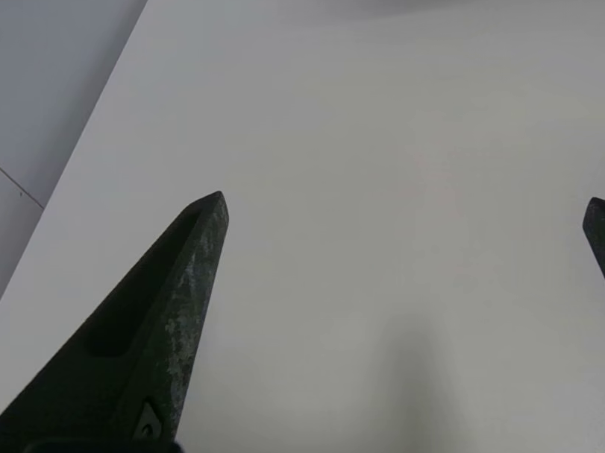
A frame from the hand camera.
The distance between the lens and pixel <526, 44> is 32.3 centimetres.
In this photo, of pixel <22, 284> and pixel <233, 11>, the more distant one is pixel <233, 11>.
The vector from pixel <265, 290> to pixel <526, 44> has a length of 25.2 centimetres.
Out of pixel <3, 162> and pixel <326, 346>, the one further from the camera is pixel <3, 162>.
The distance between the lens and pixel <265, 290> is 25.2 centimetres.
